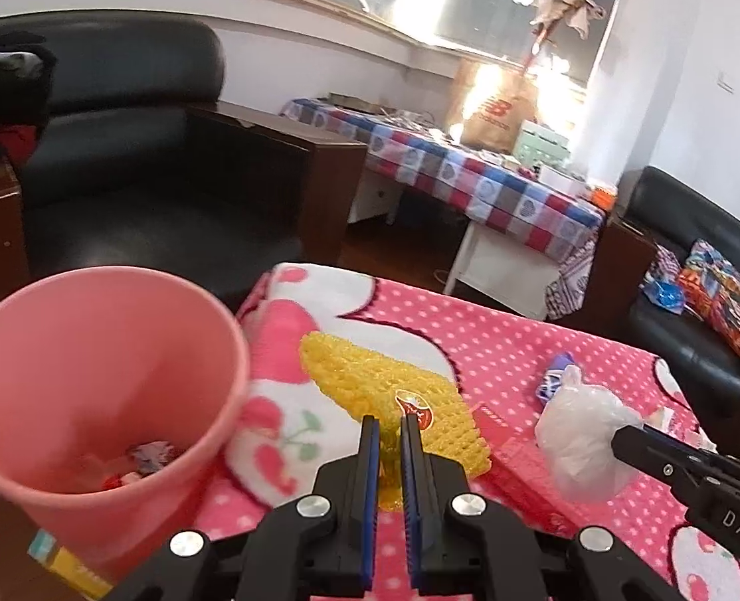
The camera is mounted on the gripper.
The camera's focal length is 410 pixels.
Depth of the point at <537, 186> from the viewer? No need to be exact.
1.2 metres
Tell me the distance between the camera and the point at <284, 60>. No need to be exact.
1.4 metres
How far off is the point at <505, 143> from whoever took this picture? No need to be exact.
1.5 metres
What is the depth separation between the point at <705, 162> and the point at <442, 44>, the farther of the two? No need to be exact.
0.6 metres
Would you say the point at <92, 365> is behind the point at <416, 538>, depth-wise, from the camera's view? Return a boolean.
True
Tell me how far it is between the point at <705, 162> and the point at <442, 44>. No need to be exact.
1.5 metres
